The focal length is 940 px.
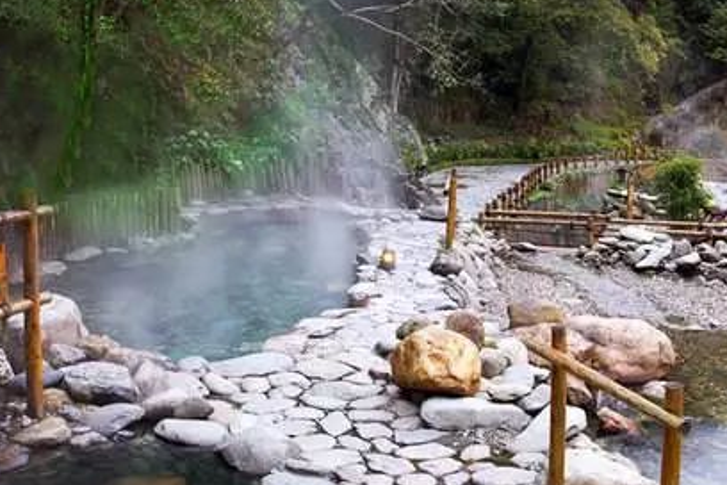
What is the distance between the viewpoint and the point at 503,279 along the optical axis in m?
13.6

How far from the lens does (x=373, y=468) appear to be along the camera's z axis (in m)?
5.87

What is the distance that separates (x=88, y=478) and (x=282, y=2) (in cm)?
1066

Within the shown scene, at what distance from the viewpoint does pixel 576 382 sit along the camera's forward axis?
24.5ft

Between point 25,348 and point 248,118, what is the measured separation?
9418 millimetres

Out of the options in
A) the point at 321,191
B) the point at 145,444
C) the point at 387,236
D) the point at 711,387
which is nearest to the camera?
the point at 145,444

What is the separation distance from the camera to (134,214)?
12483mm

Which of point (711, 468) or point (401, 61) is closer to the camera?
point (711, 468)

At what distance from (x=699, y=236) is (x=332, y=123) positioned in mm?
6785

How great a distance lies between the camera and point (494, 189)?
74.4 ft

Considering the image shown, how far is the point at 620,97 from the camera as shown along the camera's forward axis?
35.9 meters

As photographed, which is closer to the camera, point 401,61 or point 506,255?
point 506,255

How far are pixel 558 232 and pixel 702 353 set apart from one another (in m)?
6.90

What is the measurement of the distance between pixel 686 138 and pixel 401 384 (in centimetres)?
3079

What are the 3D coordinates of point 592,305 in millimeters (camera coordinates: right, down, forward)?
(3006, 827, 12163)

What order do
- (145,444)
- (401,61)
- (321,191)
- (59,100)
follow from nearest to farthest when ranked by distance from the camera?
(145,444), (59,100), (321,191), (401,61)

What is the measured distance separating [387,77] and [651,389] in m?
17.7

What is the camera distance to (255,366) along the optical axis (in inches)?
302

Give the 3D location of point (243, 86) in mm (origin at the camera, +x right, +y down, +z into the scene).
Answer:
(-1684, -2207, 13913)

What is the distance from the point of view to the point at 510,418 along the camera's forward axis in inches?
257

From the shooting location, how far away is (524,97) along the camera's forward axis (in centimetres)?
3333

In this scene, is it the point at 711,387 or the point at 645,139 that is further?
the point at 645,139

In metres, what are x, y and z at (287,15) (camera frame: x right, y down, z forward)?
(-1.21, -3.73, 16.08)
